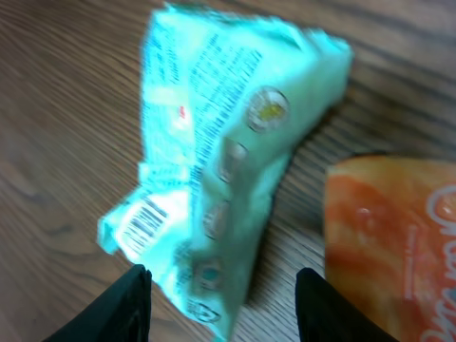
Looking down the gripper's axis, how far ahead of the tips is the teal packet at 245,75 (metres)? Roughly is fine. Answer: That'd be 0.02 metres.
